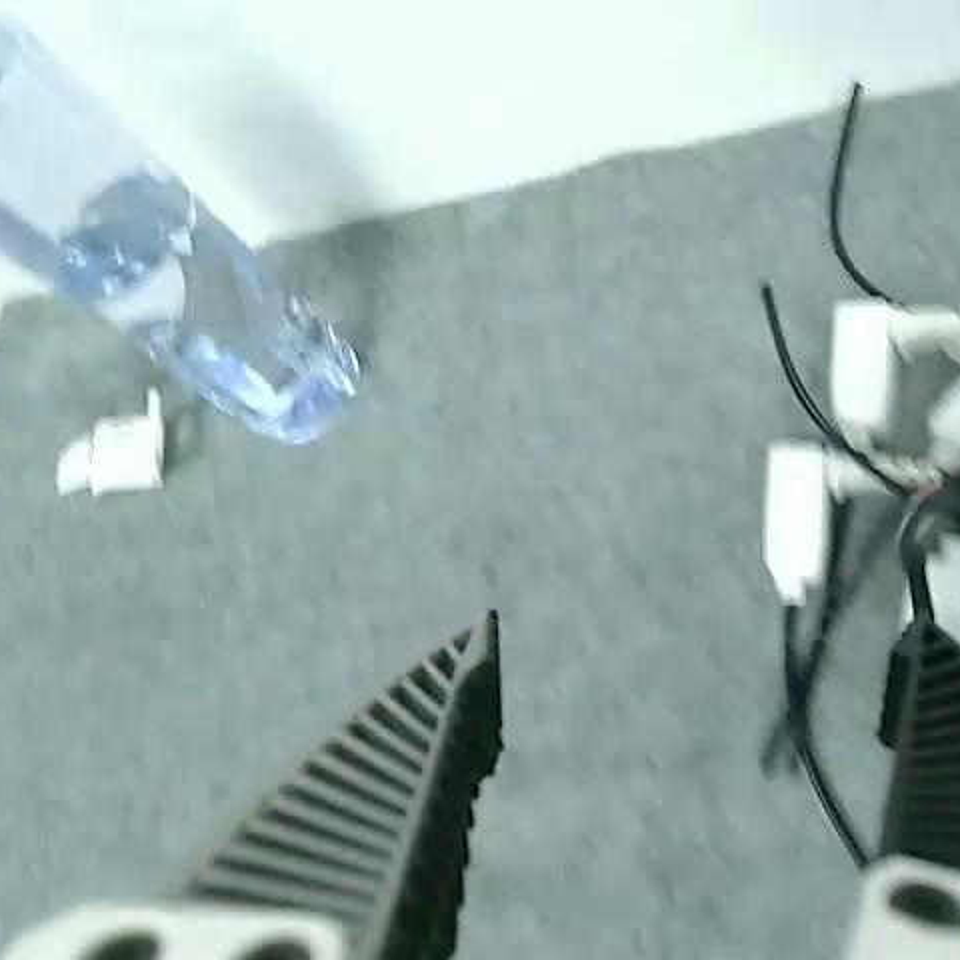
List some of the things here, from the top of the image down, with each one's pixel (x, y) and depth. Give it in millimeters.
small white plastic part: [865, 371], 345 mm
small white plastic part: [119, 455], 448 mm
small white plastic part: [847, 477], 337 mm
small white plastic part: [797, 509], 332 mm
white connector with black cable: [805, 529], 331 mm

